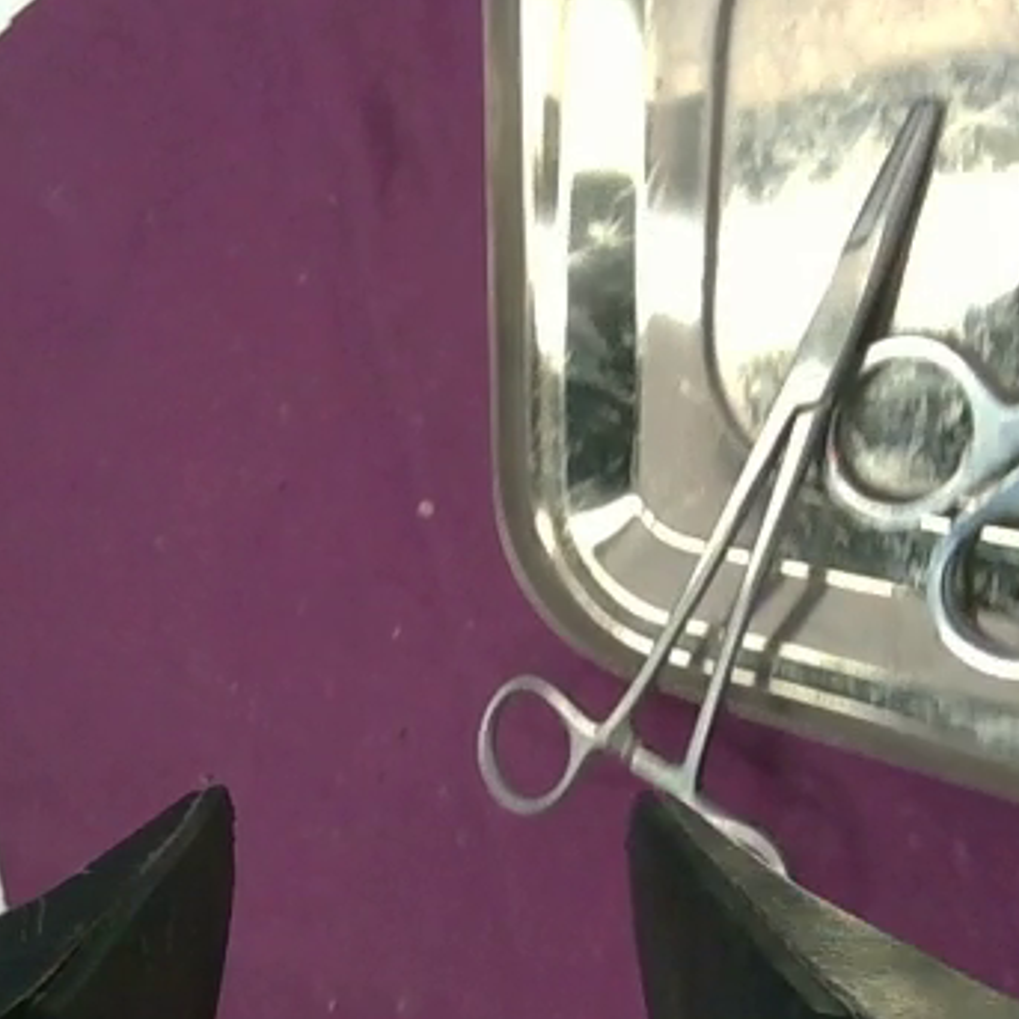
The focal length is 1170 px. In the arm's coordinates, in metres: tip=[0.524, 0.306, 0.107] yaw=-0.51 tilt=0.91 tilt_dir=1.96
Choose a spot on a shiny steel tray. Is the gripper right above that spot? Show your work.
Shiny steel tray: pixel (675, 87)
Going straight down, the gripper lands at: (766, 662)
Error right in the picture: about -0.023 m
Error up in the picture: about 0.092 m
Picture right, in the arm's axes = (cos(yaw), sin(yaw)) = (cos(-0.51), sin(-0.51)) = (0.873, -0.488)
Picture up, in the arm's axes = (-sin(yaw), cos(yaw)) = (0.488, 0.873)
Move = error right * picture right + error up * picture up = -0.023 * (0.873, -0.488) + 0.092 * (0.488, 0.873) = (0.025, 0.092) m
New position = tip + move = (0.524, 0.306) + (0.025, 0.092) = (0.549, 0.398) m
Distance to move = sqrt(0.025^2 + 0.092^2) = 0.095 m
Lined up (within 0.02 m)? 0.095 >= 0.02, so no
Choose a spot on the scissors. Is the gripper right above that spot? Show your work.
Scissors: pixel (827, 355)
Going straight down, the gripper lands at: (766, 662)
Error right in the picture: about 0.006 m
Error up in the picture: about 0.053 m
Picture right, in the arm's axes = (cos(yaw), sin(yaw)) = (cos(-0.51), sin(-0.51)) = (0.873, -0.488)
Picture up, in the arm's axes = (-sin(yaw), cos(yaw)) = (0.488, 0.873)
Move = error right * picture right + error up * picture up = 0.006 * (0.873, -0.488) + 0.053 * (0.488, 0.873) = (0.031, 0.043) m
New position = tip + move = (0.524, 0.306) + (0.031, 0.043) = (0.555, 0.349) m
Distance to move = sqrt(0.031^2 + 0.043^2) = 0.053 m
Lined up (within 0.02 m)? 0.053 >= 0.02, so no
